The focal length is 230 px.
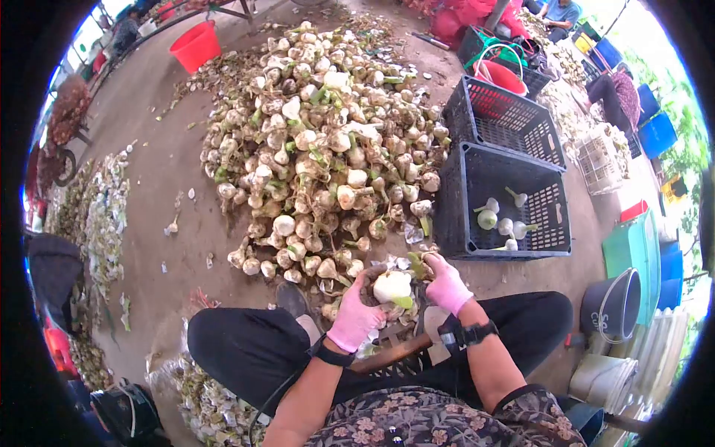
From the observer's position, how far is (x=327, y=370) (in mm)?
281

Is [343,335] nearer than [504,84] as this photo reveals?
Yes

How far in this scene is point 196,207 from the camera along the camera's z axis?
0.68 metres

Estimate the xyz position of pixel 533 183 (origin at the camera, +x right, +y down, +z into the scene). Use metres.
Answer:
(0.593, -0.134, 0.669)

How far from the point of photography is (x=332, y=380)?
282 mm

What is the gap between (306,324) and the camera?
53.1 centimetres

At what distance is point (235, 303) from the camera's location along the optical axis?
628 millimetres

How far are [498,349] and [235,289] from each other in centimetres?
73.3

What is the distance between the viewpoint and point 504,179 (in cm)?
71.8

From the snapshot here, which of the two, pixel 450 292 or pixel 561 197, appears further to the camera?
pixel 561 197

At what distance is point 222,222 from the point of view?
26.48 inches

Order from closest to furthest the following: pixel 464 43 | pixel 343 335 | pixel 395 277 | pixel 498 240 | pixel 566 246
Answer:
pixel 343 335 → pixel 395 277 → pixel 566 246 → pixel 498 240 → pixel 464 43

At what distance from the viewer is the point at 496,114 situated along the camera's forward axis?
0.78 meters

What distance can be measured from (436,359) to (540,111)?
1.03m

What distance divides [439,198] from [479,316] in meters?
0.44

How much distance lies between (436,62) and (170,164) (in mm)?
1368

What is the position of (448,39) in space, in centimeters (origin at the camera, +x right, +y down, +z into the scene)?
(44.9, -104.4, 95.6)

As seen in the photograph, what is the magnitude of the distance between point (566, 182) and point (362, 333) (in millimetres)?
1306

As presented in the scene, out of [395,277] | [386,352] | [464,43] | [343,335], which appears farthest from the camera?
[464,43]

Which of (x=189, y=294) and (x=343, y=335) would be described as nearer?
(x=343, y=335)

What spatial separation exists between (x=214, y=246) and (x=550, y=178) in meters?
1.20

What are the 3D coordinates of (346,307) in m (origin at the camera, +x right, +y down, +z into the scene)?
(-0.036, 0.131, 0.325)

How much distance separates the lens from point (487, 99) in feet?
2.33
